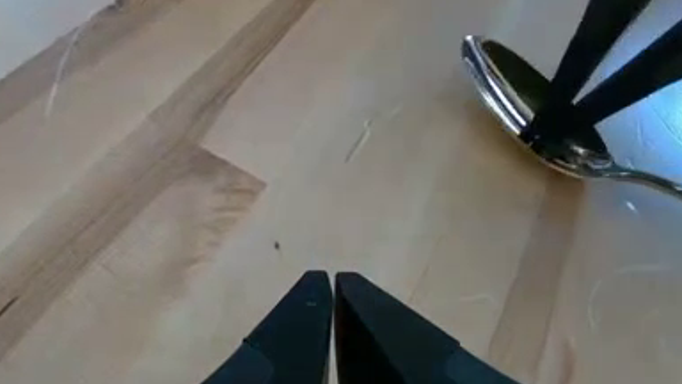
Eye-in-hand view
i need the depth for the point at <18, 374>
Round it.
Measured from the camera, the point at <18, 374> is 12 cm away.
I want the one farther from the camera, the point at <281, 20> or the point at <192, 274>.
Comparing the point at <192, 274> and the point at <281, 20>, the more distant object is the point at <281, 20>.
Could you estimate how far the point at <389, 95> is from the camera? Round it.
The range from the camera to the point at <389, 95> is 21 cm.
